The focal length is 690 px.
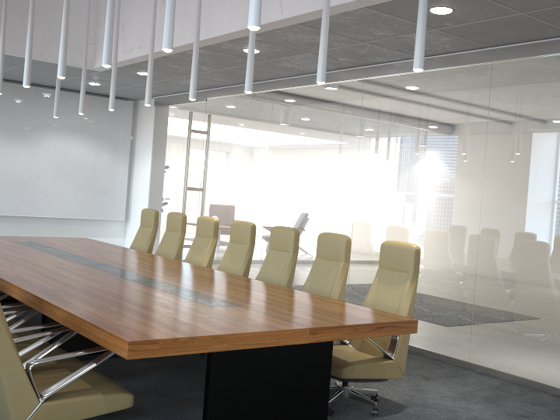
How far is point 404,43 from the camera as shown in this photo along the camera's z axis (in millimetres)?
7524

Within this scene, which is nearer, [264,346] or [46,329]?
[264,346]

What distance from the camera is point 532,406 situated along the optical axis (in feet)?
20.5

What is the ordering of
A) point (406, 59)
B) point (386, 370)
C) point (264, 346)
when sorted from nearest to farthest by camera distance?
point (264, 346) < point (386, 370) < point (406, 59)

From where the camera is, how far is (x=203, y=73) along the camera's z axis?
10.5 metres

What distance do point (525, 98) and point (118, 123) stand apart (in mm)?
9242

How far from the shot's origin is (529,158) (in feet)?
23.0

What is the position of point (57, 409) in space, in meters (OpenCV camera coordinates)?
(-1.29, 1.16, 4.03)

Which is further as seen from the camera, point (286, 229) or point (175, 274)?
point (286, 229)

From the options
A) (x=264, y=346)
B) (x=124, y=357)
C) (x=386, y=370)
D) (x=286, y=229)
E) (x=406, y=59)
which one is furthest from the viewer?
(x=406, y=59)

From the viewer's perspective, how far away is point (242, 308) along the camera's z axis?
16.5ft

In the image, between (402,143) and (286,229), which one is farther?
(402,143)

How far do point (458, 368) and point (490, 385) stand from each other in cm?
66

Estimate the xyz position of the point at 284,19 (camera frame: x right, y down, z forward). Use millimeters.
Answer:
(43, -1903, 6887)

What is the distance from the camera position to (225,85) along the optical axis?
11.5 m

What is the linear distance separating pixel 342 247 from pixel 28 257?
329 centimetres

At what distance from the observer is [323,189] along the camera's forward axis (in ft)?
31.4

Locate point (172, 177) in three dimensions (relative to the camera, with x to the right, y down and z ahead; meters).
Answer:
(-2.04, -0.61, 13.09)

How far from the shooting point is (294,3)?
6.73m

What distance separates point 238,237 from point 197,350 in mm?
4065

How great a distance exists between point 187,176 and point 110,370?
623 cm

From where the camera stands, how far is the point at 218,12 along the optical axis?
7.85 metres

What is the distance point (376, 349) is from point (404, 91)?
3861 mm
